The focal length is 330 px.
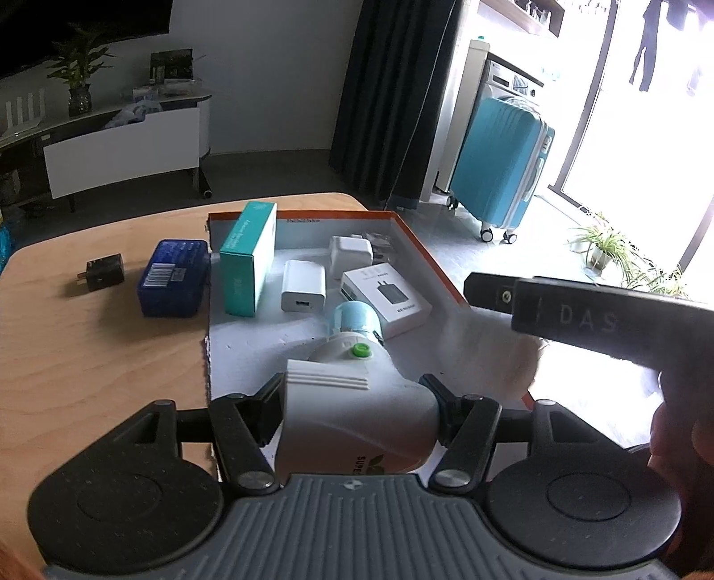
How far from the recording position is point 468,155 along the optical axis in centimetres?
137.2

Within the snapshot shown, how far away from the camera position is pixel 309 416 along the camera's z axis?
0.303ft

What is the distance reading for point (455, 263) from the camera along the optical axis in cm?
116.5

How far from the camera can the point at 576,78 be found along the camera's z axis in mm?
1650

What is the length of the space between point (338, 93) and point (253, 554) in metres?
1.76

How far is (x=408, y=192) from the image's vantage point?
131.0 cm

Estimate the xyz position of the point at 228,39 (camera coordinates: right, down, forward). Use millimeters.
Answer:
(-550, -1148, 1015)

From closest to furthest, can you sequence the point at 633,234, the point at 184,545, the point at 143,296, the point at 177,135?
1. the point at 184,545
2. the point at 143,296
3. the point at 177,135
4. the point at 633,234

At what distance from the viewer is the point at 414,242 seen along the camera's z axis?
36.1 centimetres

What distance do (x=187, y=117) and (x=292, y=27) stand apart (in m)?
0.71

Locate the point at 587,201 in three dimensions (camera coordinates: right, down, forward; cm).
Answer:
(179.2, -80.6, 203.7)

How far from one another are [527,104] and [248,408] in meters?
2.03

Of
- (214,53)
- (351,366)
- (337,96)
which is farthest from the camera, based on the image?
(337,96)

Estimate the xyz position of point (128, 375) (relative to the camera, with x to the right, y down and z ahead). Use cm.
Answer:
(-18.3, 5.6, 21.8)

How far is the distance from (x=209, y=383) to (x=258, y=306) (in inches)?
3.58

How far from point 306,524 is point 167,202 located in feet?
4.56

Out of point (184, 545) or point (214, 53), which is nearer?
point (184, 545)

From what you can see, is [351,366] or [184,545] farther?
[351,366]

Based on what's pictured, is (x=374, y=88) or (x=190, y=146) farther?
(x=374, y=88)

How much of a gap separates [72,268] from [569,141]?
2.86 m

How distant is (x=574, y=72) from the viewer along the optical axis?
5.360ft

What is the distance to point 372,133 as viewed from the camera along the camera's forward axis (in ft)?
4.08

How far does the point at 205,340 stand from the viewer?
26.1cm
